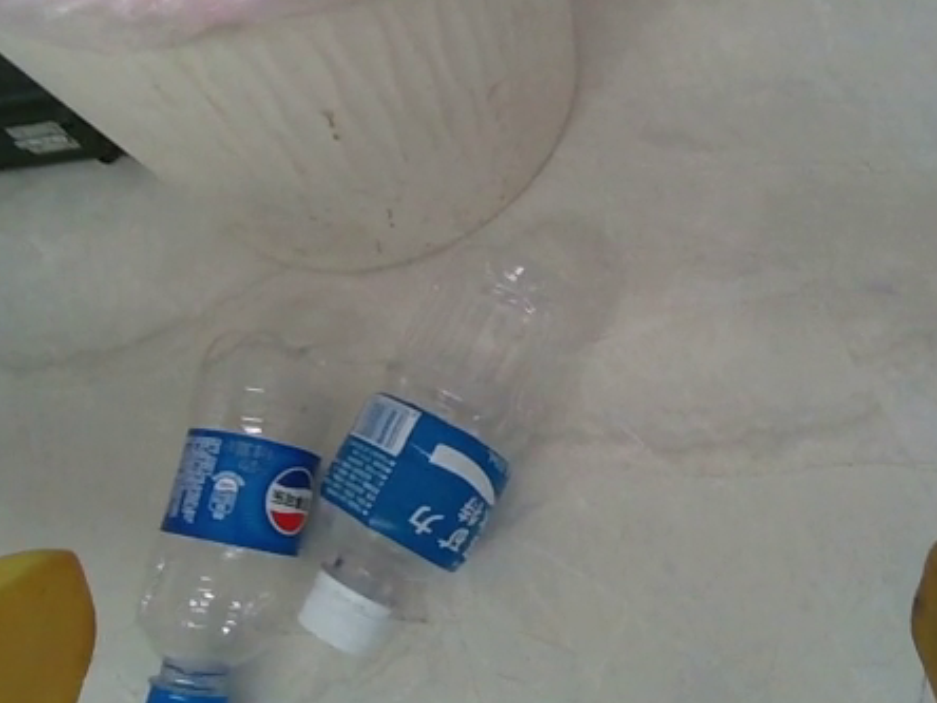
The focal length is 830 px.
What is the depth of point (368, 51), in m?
0.268
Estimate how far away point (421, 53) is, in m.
0.283
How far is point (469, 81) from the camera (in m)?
0.315
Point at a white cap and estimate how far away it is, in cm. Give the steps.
Pixel: (345, 619)
Edges: (307, 597), (381, 638)
Size in the image = √((381 − 307)² + (638 − 597)²) = 85 px
Real size ≈ 3.1 cm
Depth = focal length × real size ÷ size in the image = 830 × 3.1 ÷ 85 = 30.3 cm
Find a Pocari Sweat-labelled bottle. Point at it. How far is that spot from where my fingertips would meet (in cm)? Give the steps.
Where the fingertips would meet: at (501, 592), depth ≈ 9.3 cm
Pocari Sweat-labelled bottle: at (416, 482), depth ≈ 29.7 cm
Forward = object depth − fingertip depth = 29.7 − 9.3 = 20.4 cm
Right of the fingertips ≈ -2.7 cm
Down from the fingertips ≈ 3.8 cm
Total distance = √(forward² + right² + down²) = √(20.4² + (-2.7)² + 3.8²) = 20.9 cm
